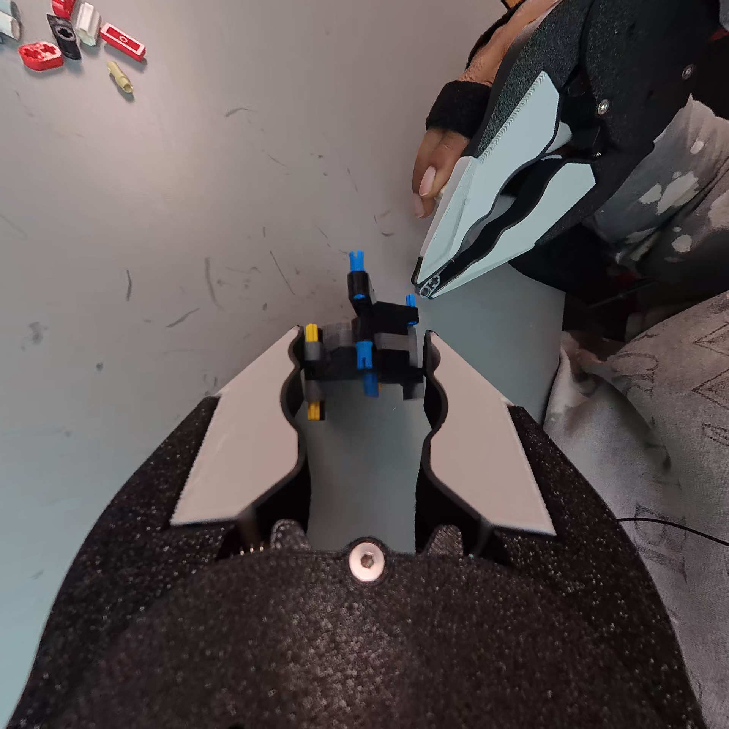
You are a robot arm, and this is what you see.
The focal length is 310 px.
<question>camera to the surface at (548, 267) longer than camera to the surface at (653, 65)? (yes/no)</question>
<answer>yes</answer>
<question>camera to the grey table located at (158, 236) longer than camera to the surface at (264, 531)? (yes/no)</question>
<answer>yes</answer>
<question>camera to the surface at (276, 593) longer than camera to the surface at (375, 263)? (yes/no)</question>
<answer>no</answer>
<question>Is the surface at (227, 77) more than 9 centimetres from where the picture was taken? (yes/no)</question>
<answer>yes</answer>
<question>Camera distance of the surface at (310, 147) (cm)? A rough figure will do. Don't use digits.</question>
<answer>twenty centimetres</answer>
<question>How far apart, point to point, are the surface at (548, 267) and the grey table located at (158, 236) (cm)? A rough figure will do. Don't use digits.</question>
<answer>thirty-one centimetres</answer>
